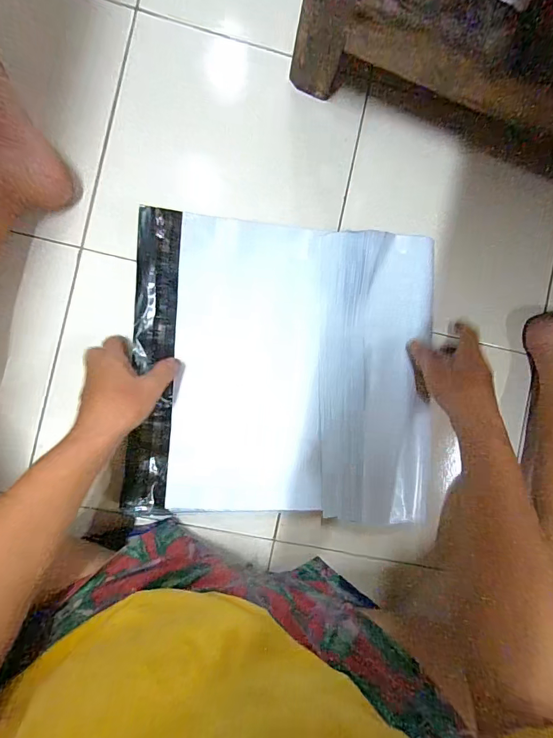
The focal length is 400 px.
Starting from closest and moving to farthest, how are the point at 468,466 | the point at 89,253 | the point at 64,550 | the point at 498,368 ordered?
the point at 468,466, the point at 64,550, the point at 89,253, the point at 498,368

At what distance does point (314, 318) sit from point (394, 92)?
314 mm

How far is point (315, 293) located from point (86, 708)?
1.380 feet

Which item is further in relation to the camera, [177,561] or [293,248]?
[293,248]

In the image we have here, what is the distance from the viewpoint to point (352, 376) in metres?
0.49

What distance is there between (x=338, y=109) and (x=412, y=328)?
30.3 centimetres

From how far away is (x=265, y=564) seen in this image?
488 mm

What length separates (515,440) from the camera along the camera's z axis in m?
0.54

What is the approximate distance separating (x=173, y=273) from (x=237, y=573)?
0.34m

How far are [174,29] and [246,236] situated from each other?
28.8 cm

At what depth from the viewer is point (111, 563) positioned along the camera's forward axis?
0.38 metres

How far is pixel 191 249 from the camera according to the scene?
0.46 meters

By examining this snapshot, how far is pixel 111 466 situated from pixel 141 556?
0.13 m

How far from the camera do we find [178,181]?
0.51 m

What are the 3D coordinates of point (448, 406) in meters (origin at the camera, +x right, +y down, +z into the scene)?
(0.175, 0.038, 0.407)

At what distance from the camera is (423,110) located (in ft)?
1.73

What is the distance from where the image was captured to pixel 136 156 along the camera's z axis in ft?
1.63

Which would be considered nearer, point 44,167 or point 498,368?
point 44,167

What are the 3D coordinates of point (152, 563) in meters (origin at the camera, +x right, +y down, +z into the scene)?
(-0.125, 0.196, 0.402)

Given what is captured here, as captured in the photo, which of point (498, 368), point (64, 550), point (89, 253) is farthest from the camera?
point (498, 368)

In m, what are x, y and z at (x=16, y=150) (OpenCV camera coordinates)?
(-0.287, -0.241, 0.440)

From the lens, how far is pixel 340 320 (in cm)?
48.9
